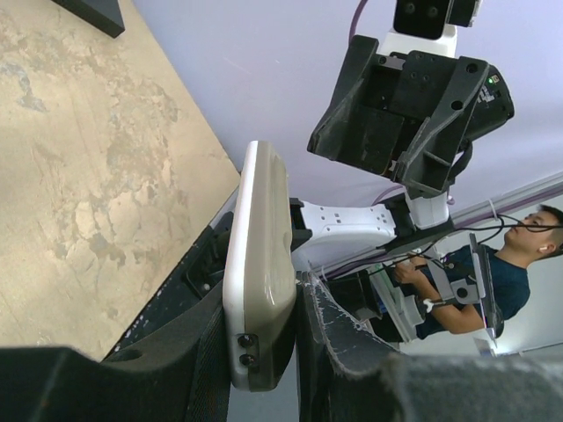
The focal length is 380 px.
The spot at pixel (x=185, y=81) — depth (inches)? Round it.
31 in

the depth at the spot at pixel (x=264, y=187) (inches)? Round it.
6 in

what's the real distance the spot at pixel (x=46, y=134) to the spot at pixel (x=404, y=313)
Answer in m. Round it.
1.35 m

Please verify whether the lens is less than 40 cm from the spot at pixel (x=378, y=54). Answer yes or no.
Yes

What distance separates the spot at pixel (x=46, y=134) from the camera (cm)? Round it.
41 cm

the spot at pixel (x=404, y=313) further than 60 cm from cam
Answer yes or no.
Yes

